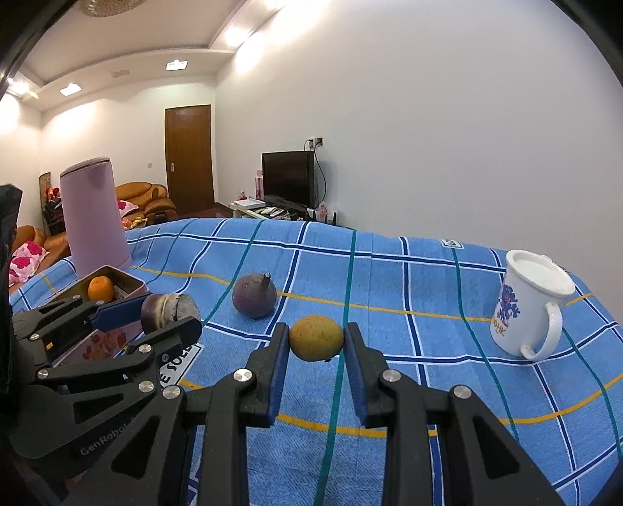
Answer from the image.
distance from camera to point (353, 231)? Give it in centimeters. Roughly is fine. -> 36 centimeters
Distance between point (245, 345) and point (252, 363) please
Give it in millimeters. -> 144 millimeters
